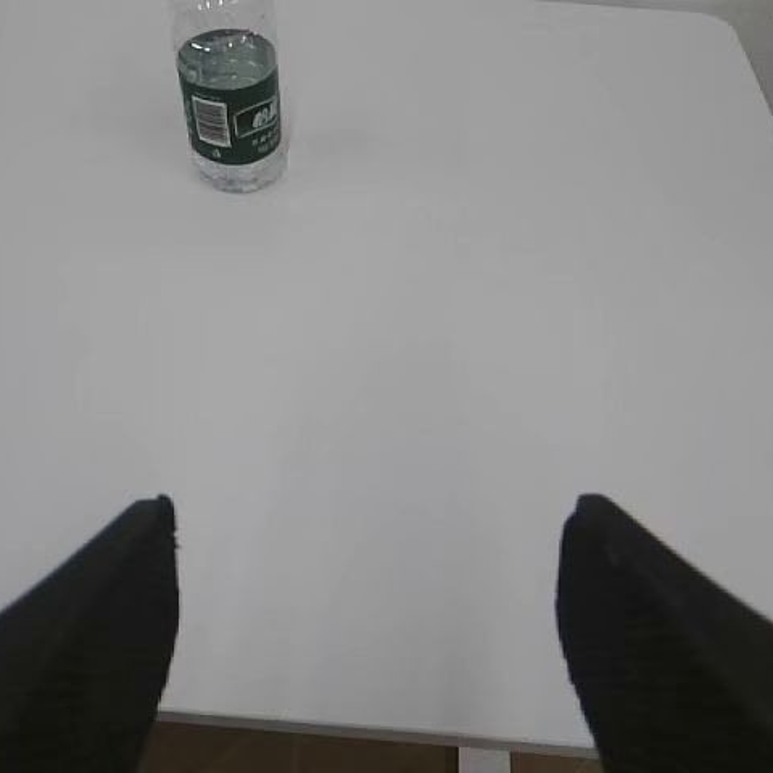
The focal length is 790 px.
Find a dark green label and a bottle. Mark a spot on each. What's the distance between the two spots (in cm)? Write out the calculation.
Dark green label: at (232, 124), depth ≈ 46.7 cm
Bottle: at (226, 55), depth ≈ 44.1 cm
Difference across the image ≈ 3.0 cm
Depth difference = 46.7 - 44.1 = 2.6 cm
Straight-line distance = √(difference across the image² + depth difference²) = √(3.0² + 2.6²) = 4.0 cm
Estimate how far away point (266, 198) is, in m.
0.505
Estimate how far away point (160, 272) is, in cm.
46.0
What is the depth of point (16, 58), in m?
0.580
